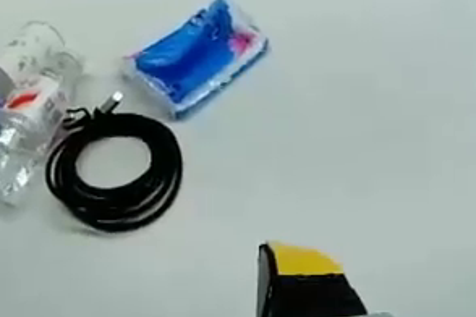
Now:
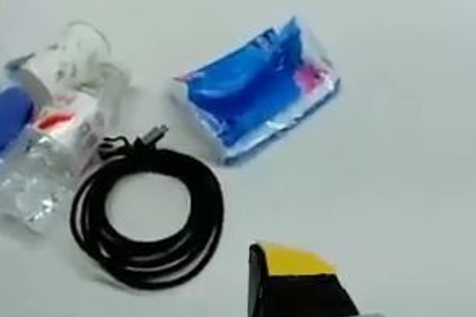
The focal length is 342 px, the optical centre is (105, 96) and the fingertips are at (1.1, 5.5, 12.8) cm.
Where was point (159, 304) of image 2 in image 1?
[136, 246]
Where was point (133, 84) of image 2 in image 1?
[87, 72]
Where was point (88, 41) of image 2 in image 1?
[44, 36]
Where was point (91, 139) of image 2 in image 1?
[55, 115]
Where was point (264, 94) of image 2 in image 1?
[203, 61]
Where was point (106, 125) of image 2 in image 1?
[67, 101]
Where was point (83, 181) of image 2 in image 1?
[51, 153]
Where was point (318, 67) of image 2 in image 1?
[247, 33]
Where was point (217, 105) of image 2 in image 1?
[163, 73]
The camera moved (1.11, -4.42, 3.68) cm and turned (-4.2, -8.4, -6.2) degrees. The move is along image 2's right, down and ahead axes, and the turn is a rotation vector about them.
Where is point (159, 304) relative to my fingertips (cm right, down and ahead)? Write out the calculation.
Match in image 1: (136, 246)
Lens distortion: too large to triangulate
Depth by eye ≈ 18.7 cm
Right of the camera ≈ 3.4 cm
Down from the camera ≈ 13.3 cm
Offset = (right, down, depth) − fingertips = (3.4, 13.3, 18.7) − (1.1, 5.5, 12.8) = (2.3, 7.8, 5.9) cm
Between the fingers? no
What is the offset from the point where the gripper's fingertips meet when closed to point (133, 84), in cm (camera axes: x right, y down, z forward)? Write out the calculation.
Match in image 1: (87, 72)
Lens distortion: small
Corrected for the turn = (87, 72) rotated by (4.2, 8.4, 6.2) degrees = (141, 47)
Shift in y = 47 − 84 = -37 px
Pixels from centre = 47 − 96 = -49 px
Depth = (focal length × move down − pixels from centre × move ahead) / shift = (342 × (-4.42) − (-49) × 3.68) / (-37) = (-1511.64 − (-180.32)) / (-37) = -1331.32 / (-37) = 36.0 cm
Right of the camera = (x − centre x) × depth / focal length = (133 − 105) × 36.0 / 342 = 2.9 cm
Down from the camera = (y − centre y) × depth / focal length = (84 − 96) × 36.0 / 342 = -1.3 cm
Offset = (right, down, depth) − fingertips = (2.9, -1.3, 36.0) − (1.1, 5.5, 12.8) = (1.8, -6.8, 23.2) cm
Between the fingers? no
